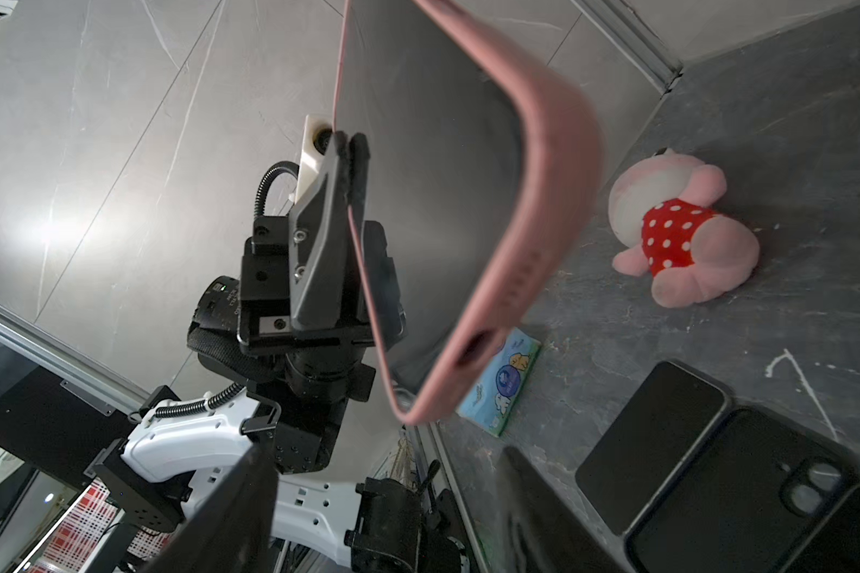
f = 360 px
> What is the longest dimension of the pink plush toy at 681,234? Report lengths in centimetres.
~16.0cm
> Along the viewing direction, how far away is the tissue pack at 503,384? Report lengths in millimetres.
~502mm
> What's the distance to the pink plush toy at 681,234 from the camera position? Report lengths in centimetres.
~34.8cm
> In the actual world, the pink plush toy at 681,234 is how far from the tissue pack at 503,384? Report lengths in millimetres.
~270mm
